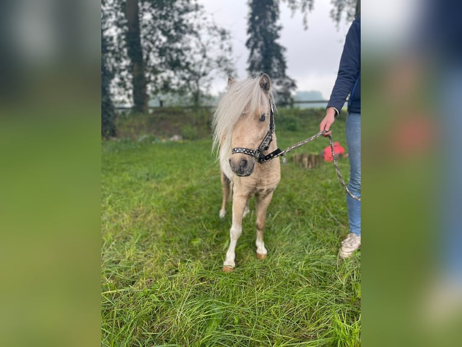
* **the mini shetland pony at <247, 155> width, estimated:** 1 ft
* **spatial distance the blue jeans at <353, 170> to the dark blue jacket at <349, 72>:** 2 ft
